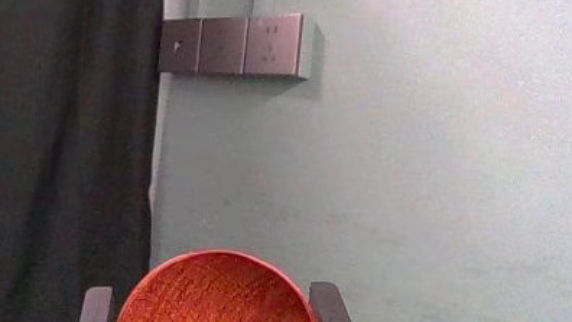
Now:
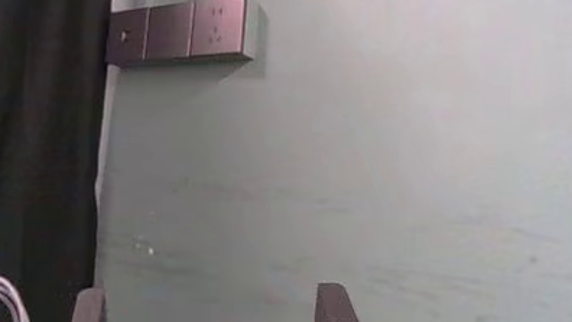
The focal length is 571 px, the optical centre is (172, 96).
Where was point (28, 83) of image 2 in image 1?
[83, 94]
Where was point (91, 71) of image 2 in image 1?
[145, 79]
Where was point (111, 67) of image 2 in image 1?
[164, 74]
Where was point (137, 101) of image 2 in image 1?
[190, 110]
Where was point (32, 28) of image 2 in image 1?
[86, 39]
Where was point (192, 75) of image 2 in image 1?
[245, 90]
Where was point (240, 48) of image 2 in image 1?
[295, 70]
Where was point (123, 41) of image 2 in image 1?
[176, 51]
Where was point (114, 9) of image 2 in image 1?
[167, 17]
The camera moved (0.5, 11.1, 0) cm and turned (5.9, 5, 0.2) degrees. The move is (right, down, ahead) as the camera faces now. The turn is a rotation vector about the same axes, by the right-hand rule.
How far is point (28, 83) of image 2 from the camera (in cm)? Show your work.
In image 1: (83, 94)
Lens distortion: small
Without the rotation = (83, 94) rotated by (-5.9, -5, -0.2) degrees = (31, 154)
Parallax in y = 154 - 83 = 71 px
Pixels from centre = 154 - 96 = 58 px
Depth = (focal length * move down - pixels from centre * move ahead) / parallax = (571 * 11.1 - 58 * 0) / 71 = (6338.1 - 0) / 71 = 6338.1 / 71 = 89.3 cm
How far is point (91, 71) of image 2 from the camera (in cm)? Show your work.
In image 1: (145, 79)
Lens distortion: small
Without the rotation = (145, 79) rotated by (-5.9, -5, -0.2) degrees = (95, 138)
Parallax in y = 138 - 71 = 67 px
Pixels from centre = 138 - 96 = 42 px
Depth = (focal length * move down - pixels from centre * move ahead) / parallax = (571 * 11.1 - 42 * 0) / 67 = (6338.1 - 0) / 67 = 6338.1 / 67 = 94.6 cm
